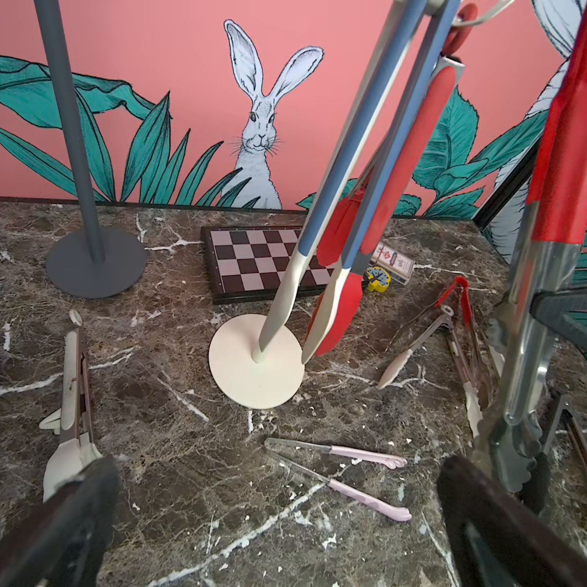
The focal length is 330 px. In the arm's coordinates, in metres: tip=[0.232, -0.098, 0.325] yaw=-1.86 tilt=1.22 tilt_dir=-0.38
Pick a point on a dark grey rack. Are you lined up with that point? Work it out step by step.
Dark grey rack: pixel (76, 151)
Going straight down, the gripper lands at: (195, 566)
Offset right in the picture ≈ -0.198 m
Offset up in the picture ≈ 0.331 m
Picture right, in the arm's axes = (cos(yaw), sin(yaw)) = (cos(-1.86), sin(-1.86)) = (-0.285, -0.958)
Picture up, in the arm's axes = (-sin(yaw), cos(yaw)) = (0.958, -0.285)
Move = offset right * picture right + offset up * picture up = -0.198 * (-0.285, -0.958) + 0.331 * (0.958, -0.285) = (0.374, 0.095) m
New position = tip + move = (0.232, -0.098) + (0.374, 0.095) = (0.606, -0.003) m
Length of the move = sqrt(0.374^2 + 0.095^2) = 0.386 m
Lined up (within 0.02 m)? 0.386 >= 0.02, so no
